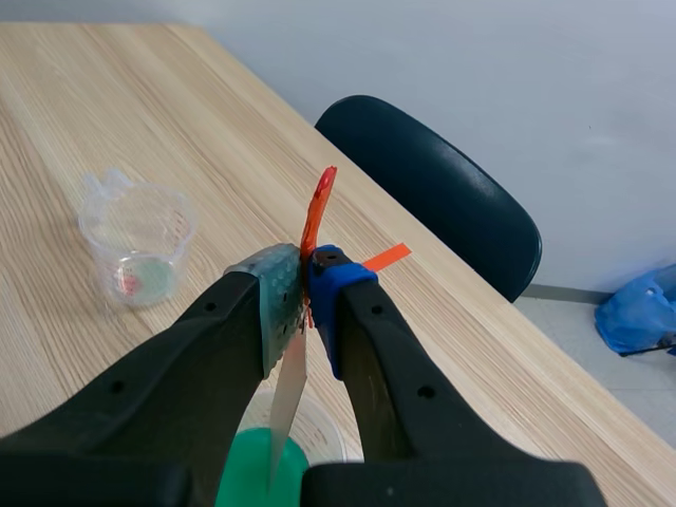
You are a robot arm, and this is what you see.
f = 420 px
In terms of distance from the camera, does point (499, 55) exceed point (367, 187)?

Yes

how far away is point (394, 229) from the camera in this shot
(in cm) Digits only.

59.4

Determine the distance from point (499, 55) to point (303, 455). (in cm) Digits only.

96.2

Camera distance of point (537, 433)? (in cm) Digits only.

43.7

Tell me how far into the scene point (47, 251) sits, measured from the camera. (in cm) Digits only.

39.8

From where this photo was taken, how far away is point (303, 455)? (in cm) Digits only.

32.5

